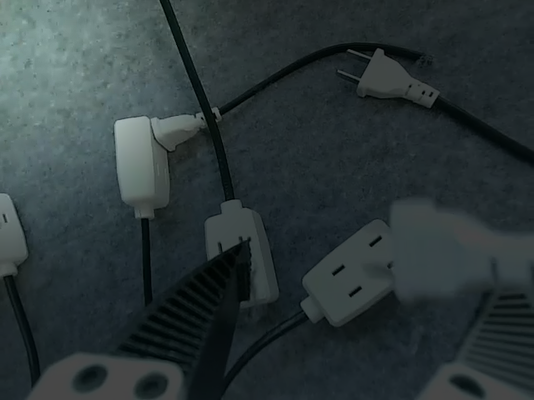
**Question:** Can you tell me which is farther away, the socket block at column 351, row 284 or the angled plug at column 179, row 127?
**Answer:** angled plug

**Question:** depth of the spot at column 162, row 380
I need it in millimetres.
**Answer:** 76

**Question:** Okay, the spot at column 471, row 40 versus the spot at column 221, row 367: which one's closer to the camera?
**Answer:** spot at column 221, row 367

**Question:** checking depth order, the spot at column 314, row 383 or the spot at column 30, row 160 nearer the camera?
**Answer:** spot at column 314, row 383

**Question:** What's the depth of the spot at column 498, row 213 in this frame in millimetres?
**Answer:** 190

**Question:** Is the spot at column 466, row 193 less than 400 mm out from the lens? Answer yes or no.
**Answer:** Yes.

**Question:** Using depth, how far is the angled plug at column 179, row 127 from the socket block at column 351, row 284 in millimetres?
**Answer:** 136

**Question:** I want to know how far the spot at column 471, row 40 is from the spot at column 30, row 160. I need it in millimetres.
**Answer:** 313

